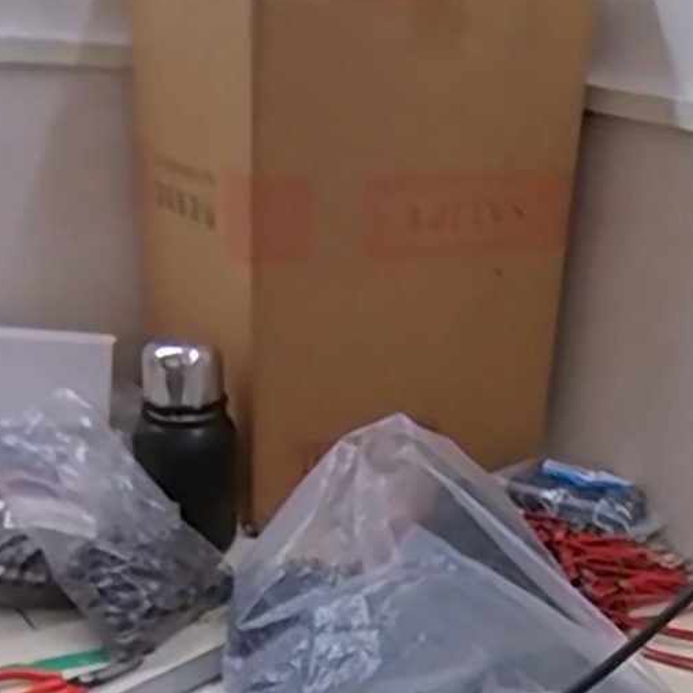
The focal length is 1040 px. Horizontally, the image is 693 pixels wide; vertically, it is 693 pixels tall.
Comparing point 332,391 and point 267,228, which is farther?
point 332,391

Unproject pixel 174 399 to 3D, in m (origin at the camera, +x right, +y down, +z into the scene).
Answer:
(-0.138, 0.044, 0.846)

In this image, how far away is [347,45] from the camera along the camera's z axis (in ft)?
2.73

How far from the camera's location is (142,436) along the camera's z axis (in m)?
0.85

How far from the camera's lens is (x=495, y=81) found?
90.2 centimetres

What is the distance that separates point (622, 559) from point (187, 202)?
0.48 meters

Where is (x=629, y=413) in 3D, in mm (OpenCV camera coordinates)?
(262, 62, 956)

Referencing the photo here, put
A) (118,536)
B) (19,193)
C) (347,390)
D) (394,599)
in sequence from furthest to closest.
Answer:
(19,193)
(347,390)
(118,536)
(394,599)

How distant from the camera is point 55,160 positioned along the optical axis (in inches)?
48.66

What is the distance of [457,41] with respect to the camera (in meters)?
0.87

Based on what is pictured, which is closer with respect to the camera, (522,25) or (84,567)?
(84,567)

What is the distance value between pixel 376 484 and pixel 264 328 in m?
0.18

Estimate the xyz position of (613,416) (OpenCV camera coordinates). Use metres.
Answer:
(0.251, 0.066, 0.971)

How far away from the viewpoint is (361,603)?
2.223 ft

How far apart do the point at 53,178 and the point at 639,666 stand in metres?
0.91

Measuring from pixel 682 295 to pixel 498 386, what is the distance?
19.7 centimetres

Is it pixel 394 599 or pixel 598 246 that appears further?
pixel 598 246

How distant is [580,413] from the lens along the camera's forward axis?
101.0 centimetres

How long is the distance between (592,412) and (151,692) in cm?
50.6

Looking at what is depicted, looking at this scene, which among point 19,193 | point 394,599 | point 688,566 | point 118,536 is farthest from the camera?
point 19,193

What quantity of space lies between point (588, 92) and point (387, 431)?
371mm

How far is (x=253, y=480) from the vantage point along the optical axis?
0.93m

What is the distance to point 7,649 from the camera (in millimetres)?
752
